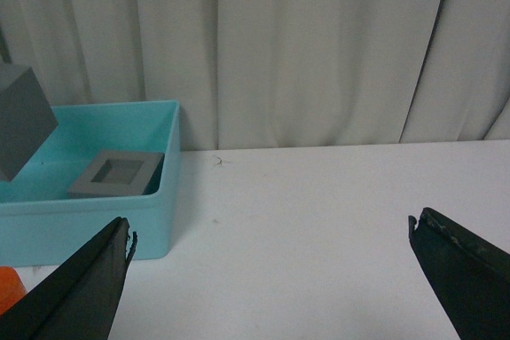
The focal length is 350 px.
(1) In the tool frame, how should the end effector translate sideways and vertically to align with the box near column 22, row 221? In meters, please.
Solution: left 0.225 meters, down 0.186 meters
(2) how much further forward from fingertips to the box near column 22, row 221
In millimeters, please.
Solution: 198 millimeters
